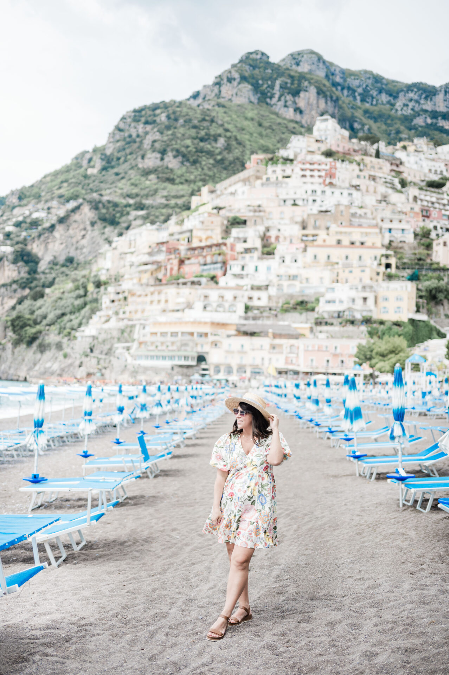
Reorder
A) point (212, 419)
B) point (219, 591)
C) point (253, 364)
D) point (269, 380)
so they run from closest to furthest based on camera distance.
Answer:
point (219, 591), point (212, 419), point (269, 380), point (253, 364)

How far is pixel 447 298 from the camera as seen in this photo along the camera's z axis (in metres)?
61.4

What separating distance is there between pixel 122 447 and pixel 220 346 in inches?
1876

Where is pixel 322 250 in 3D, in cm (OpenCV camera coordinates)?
(1254, -1116, 6562)

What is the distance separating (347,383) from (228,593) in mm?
8036

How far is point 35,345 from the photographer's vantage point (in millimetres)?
78000

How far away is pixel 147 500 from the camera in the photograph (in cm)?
767

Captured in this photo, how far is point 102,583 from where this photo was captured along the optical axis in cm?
426

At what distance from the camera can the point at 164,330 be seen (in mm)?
60281

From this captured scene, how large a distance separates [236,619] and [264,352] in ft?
174

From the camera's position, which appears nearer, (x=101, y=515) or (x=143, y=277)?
(x=101, y=515)

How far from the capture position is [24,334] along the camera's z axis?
262ft

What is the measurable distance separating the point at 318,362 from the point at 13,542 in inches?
1991

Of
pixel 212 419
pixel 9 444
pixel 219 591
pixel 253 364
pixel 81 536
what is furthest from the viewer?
pixel 253 364

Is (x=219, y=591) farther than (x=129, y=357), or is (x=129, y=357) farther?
(x=129, y=357)

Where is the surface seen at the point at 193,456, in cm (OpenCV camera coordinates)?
(-77, 292, 1253)

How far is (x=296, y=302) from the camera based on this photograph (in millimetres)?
61750

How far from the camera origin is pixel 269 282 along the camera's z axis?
217 ft

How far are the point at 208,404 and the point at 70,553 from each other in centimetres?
2800

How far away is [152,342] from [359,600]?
5744 cm

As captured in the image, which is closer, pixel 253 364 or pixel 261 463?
pixel 261 463

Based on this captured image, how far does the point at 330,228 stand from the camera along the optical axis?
7019cm

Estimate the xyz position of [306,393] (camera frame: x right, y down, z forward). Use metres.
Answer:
(4.76, 3.29, 29.84)
